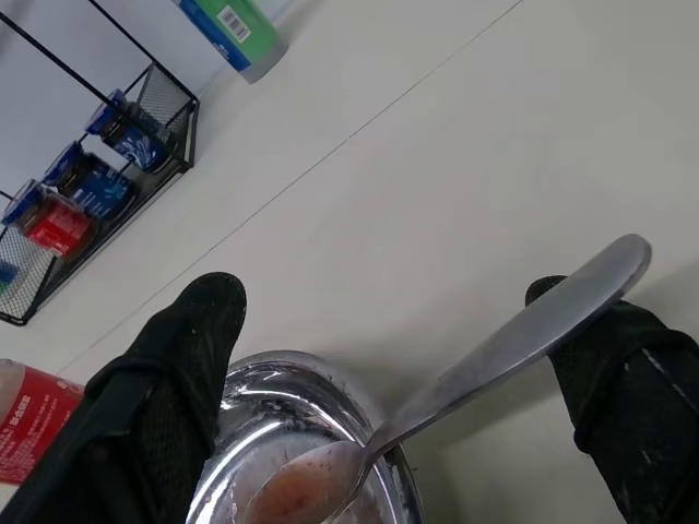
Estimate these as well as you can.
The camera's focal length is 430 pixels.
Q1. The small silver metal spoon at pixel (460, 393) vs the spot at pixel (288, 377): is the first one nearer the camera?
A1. Yes

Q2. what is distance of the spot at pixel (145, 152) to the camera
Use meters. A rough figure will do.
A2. 0.47 meters.

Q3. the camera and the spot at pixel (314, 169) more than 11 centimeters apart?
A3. Yes

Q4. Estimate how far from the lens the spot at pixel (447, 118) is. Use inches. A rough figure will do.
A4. 8 inches, roughly.

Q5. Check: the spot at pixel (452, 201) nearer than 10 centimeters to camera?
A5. No

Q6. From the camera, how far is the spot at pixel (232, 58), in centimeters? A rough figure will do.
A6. Its depth is about 43 centimeters.

